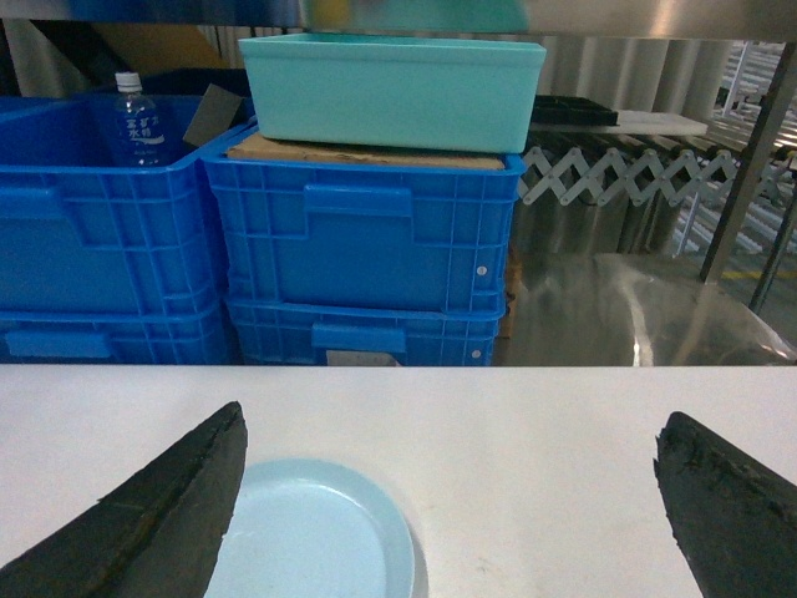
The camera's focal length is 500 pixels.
Query: Need depth of the tray at x=313, y=535 from the camera. Roughly is fine.
Result: about 35 cm
Query: how far should the hand go to the side and up or down to be in front of the tray at x=313, y=535
Roughly is fine.
Result: left by 8 cm and down by 25 cm
